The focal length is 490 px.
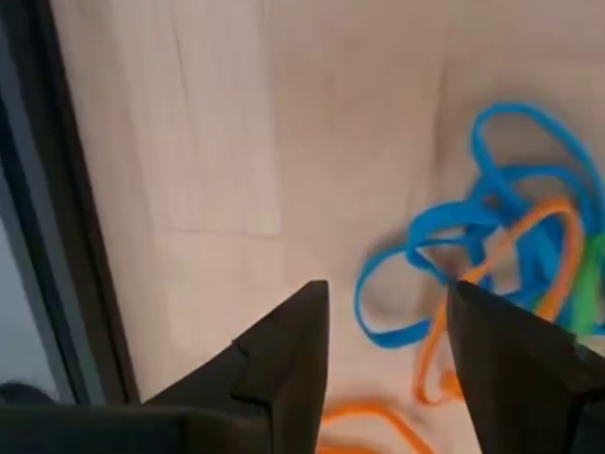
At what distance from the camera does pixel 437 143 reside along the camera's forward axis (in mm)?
138

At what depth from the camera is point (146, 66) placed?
14.8 cm

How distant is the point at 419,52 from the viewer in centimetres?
12.8

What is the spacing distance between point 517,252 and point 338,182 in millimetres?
58

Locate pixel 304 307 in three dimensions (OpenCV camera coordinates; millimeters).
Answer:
(1, 14, 86)

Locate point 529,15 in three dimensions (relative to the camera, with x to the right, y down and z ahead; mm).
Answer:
(58, -54, 118)

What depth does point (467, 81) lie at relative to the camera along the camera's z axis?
12.9cm

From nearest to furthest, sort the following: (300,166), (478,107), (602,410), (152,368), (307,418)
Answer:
1. (602,410)
2. (307,418)
3. (478,107)
4. (300,166)
5. (152,368)

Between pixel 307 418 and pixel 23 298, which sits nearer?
pixel 307 418

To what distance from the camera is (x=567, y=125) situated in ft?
0.418

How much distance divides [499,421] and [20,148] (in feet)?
0.477

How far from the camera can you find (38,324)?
0.180 metres

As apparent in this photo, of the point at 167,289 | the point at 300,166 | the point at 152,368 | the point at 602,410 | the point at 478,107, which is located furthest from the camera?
the point at 152,368

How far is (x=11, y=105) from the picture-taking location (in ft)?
0.475

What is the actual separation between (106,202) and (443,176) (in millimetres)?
112

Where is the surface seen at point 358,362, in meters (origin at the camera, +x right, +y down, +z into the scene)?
(0.021, 0.050, 0.180)

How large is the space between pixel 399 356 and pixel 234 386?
0.408 feet

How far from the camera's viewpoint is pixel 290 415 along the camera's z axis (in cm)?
6.7

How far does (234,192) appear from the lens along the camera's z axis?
0.526ft

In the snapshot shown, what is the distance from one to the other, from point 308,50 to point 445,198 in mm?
58

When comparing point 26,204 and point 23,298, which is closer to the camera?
point 26,204

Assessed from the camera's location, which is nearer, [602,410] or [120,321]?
[602,410]

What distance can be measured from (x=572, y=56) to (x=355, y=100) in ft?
0.191
